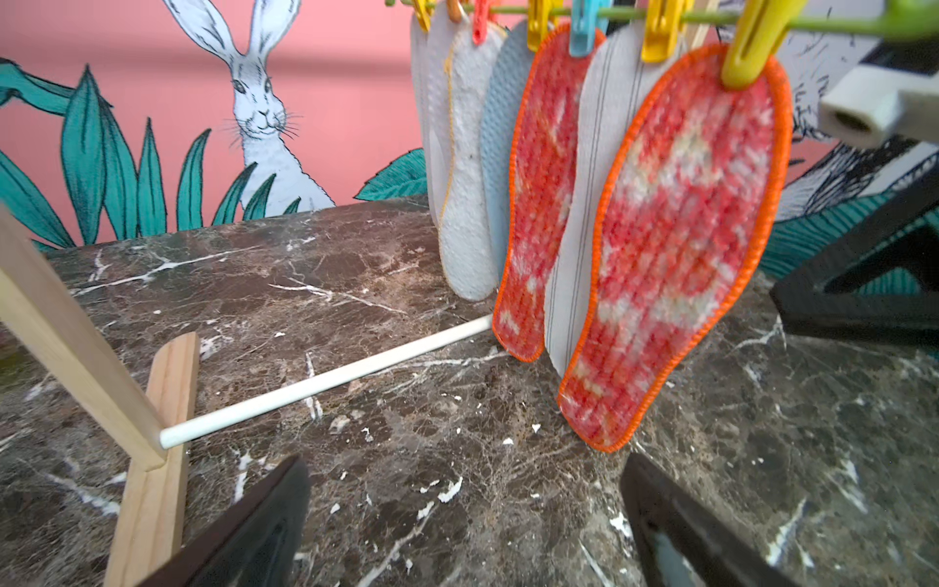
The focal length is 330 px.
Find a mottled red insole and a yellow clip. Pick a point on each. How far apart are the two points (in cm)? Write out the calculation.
Mottled red insole: pixel (686, 213), depth ~ 15.8 cm
Yellow clip: pixel (761, 25), depth ~ 12.2 cm
Offset across the image ~ 5.8 cm
Depth offset = 15.8 - 12.2 = 3.6 cm
Total distance = sqrt(offset across the image**2 + depth offset**2) = sqrt(5.8**2 + 3.6**2) = 6.8 cm
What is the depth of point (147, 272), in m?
0.389
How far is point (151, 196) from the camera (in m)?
0.455
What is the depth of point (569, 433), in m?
0.275
